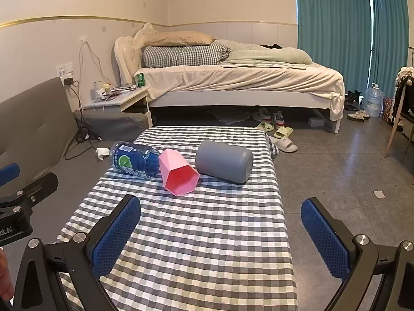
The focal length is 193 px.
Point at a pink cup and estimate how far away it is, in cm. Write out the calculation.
Pixel: (178, 173)
Edges: (163, 185), (187, 161)
Span in pixels = √((187 - 163)² + (185 - 161)²) = 34 px
Actual span ≈ 6.2 cm
Distance from the camera = focal length · actual span / span in pixels = 193 · 6.2 / 34 = 35.2 cm
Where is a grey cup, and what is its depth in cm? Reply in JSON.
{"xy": [225, 161], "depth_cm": 36.3}
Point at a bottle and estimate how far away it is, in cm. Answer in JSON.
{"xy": [135, 161], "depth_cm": 37.0}
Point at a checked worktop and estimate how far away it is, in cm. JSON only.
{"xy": [191, 244], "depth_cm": 25.5}
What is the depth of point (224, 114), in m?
2.07
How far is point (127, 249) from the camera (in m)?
0.24
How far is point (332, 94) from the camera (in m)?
1.50
